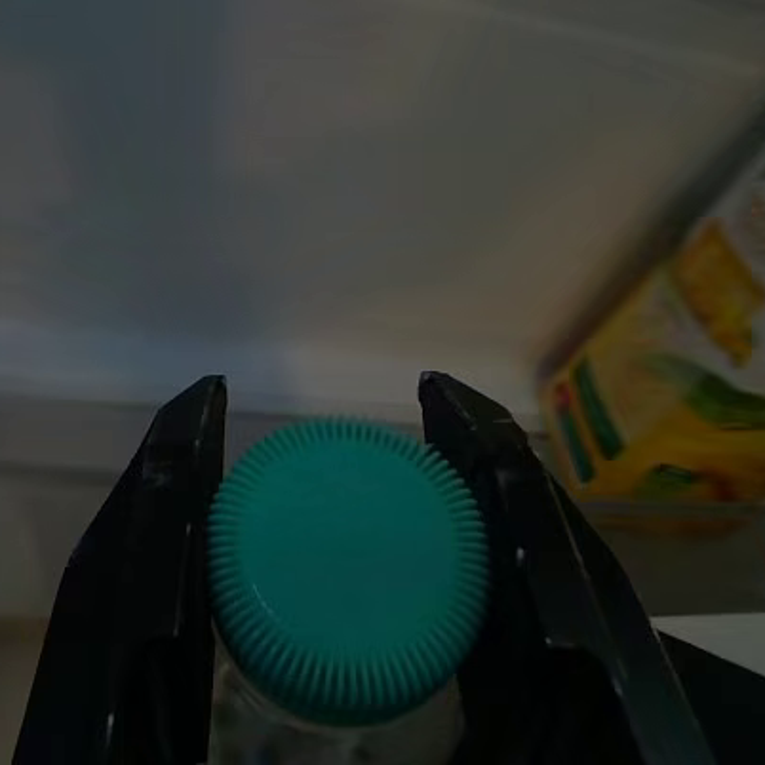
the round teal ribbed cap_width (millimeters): 27
